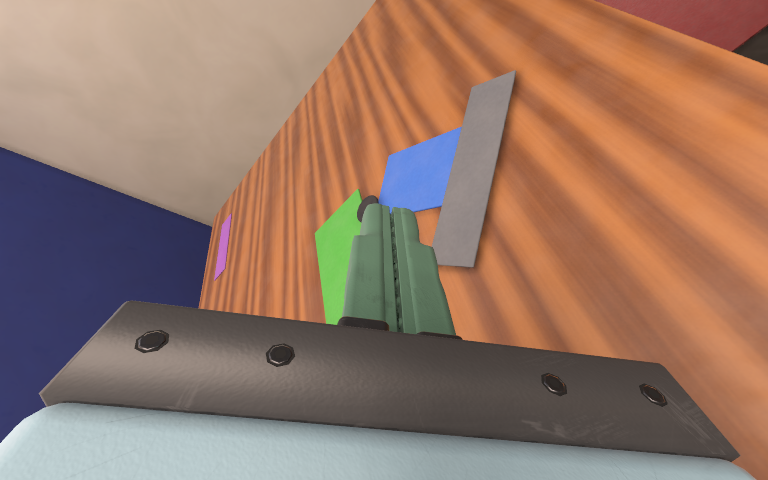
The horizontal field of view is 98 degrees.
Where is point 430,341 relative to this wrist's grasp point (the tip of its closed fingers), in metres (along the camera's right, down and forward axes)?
(0.008, 0.027, -0.086)

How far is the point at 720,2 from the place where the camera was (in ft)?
3.211

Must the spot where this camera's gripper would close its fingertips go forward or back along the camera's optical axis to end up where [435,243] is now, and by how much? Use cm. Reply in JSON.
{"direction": "forward", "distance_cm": 22.5}

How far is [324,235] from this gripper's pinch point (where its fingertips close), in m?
0.427

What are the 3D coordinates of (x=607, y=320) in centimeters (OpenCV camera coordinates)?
(16.1, 5.8, 24.1)

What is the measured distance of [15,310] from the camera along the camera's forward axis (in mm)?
1522

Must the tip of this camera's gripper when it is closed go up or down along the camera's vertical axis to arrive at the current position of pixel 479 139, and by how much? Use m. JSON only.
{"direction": "up", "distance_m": 0.109}

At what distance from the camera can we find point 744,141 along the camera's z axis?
0.224 m

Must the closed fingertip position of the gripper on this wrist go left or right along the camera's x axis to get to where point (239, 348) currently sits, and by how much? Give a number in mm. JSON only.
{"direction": "left", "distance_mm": 26}

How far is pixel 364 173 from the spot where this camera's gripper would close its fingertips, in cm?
41.8

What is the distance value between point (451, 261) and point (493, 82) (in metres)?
0.228

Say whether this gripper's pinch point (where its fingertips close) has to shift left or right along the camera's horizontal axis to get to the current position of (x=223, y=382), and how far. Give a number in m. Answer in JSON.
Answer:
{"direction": "left", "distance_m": 0.026}

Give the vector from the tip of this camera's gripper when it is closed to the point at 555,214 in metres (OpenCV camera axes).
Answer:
(0.151, -0.016, 0.145)

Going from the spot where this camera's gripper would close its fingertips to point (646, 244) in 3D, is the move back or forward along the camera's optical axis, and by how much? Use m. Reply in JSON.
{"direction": "forward", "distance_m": 0.089}

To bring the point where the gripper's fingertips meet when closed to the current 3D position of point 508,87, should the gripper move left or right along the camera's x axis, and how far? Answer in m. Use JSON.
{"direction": "right", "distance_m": 0.141}

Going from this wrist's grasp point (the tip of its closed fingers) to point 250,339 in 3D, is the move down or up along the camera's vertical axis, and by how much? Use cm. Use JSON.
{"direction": "down", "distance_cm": 2.4}

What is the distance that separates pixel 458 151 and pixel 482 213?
0.327 ft

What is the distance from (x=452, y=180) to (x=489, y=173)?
0.048 meters

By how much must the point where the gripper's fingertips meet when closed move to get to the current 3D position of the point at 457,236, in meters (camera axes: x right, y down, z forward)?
(0.077, 0.003, 0.206)

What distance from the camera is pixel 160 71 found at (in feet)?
5.978
